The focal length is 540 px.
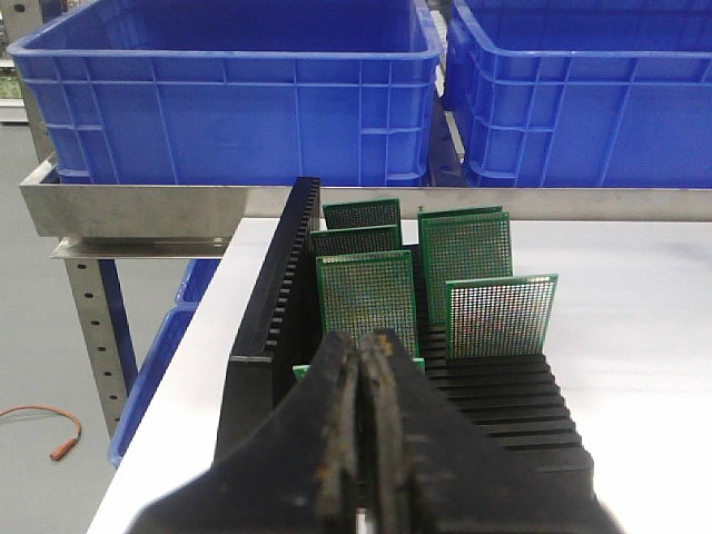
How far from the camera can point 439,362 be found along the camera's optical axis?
35.0cm

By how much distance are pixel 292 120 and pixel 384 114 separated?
0.096 meters

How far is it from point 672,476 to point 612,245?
0.296 m

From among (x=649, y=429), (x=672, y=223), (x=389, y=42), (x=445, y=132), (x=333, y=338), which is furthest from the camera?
(x=389, y=42)

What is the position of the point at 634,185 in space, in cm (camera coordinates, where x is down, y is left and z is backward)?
(-6.3, -30.9, -61.2)

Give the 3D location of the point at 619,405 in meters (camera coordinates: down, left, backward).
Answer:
(0.106, -0.170, -0.357)

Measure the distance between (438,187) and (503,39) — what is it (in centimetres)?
33.9

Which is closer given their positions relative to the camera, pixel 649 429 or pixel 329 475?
pixel 329 475

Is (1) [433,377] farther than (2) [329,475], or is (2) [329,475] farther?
(1) [433,377]

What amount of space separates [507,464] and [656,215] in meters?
0.635

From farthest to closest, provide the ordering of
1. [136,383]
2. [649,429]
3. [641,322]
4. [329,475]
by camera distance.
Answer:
[136,383] → [641,322] → [649,429] → [329,475]

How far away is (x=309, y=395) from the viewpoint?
0.092 m

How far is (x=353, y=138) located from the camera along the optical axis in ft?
1.896

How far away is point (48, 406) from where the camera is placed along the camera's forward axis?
4.539 feet

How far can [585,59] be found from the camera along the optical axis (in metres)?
0.526

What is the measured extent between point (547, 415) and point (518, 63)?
13.95 inches

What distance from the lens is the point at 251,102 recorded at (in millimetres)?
555

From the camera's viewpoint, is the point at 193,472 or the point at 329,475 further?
the point at 193,472

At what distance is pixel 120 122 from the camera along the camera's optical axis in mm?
570

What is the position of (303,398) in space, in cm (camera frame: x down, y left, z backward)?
(2.6, 0.9, -9.1)

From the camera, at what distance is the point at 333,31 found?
2.645ft

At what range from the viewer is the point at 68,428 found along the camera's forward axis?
1.323 meters

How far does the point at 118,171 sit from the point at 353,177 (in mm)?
258
